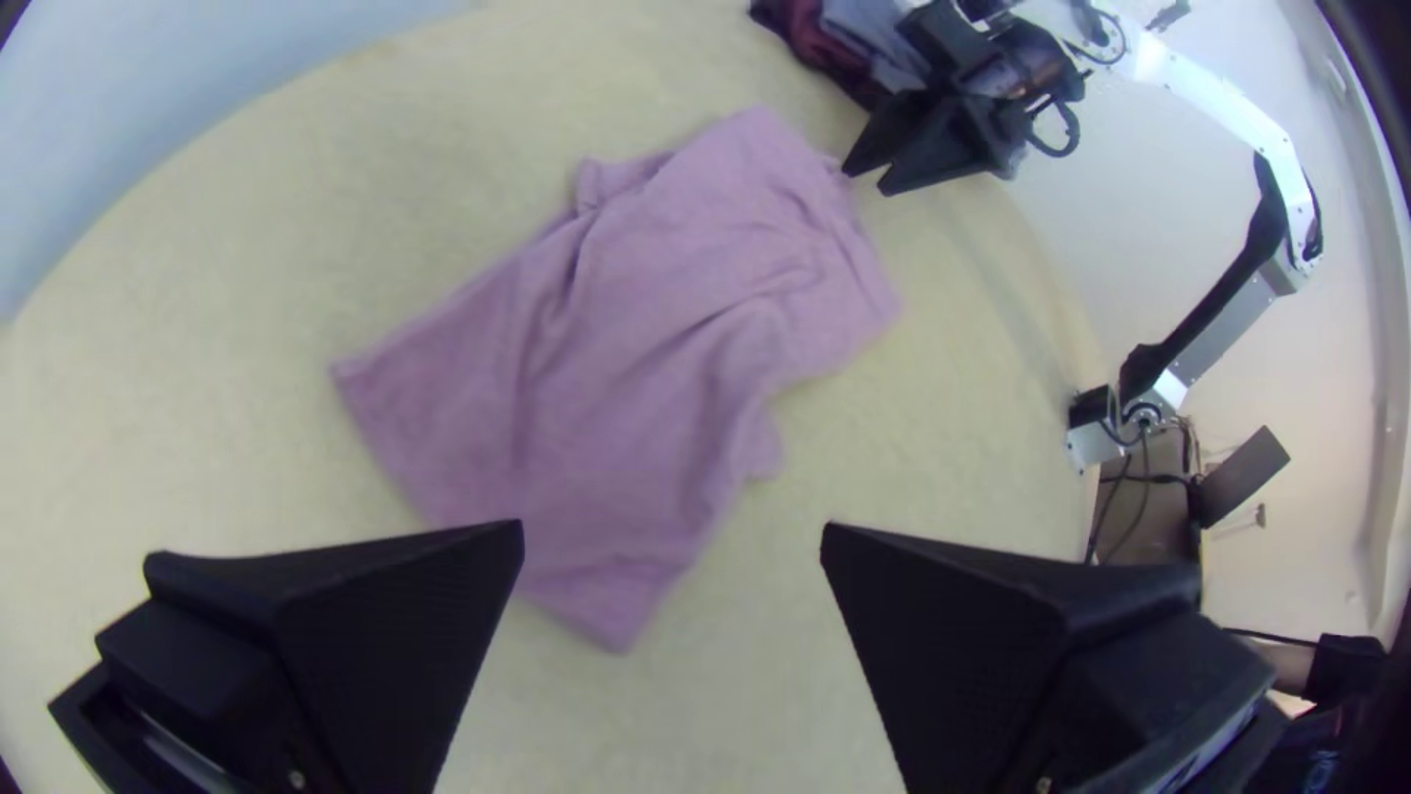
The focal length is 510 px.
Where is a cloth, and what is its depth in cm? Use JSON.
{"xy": [560, 403], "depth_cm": 22.5}
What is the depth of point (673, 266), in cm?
26.4
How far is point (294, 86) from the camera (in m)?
0.210
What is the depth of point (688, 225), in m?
0.275
